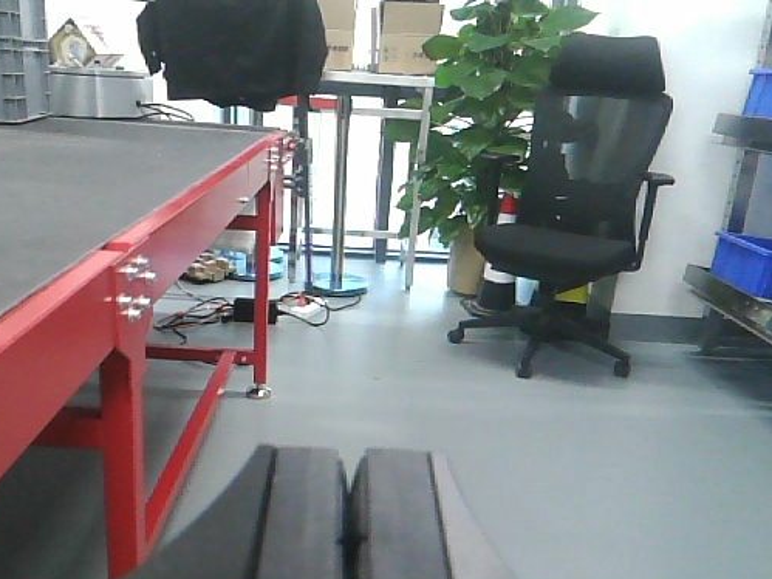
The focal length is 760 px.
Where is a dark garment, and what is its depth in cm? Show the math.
Pixel: (234, 48)
Endpoints: (143, 57), (327, 57)
Span in the image = 327 - 143 = 184 px
True span ≈ 61.2 cm
Depth = focal length × true span / span in the image = 760 × 61.2 / 184 = 252.8 cm
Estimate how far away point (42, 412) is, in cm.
67.7
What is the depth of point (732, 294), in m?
2.615
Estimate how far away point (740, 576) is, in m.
1.624
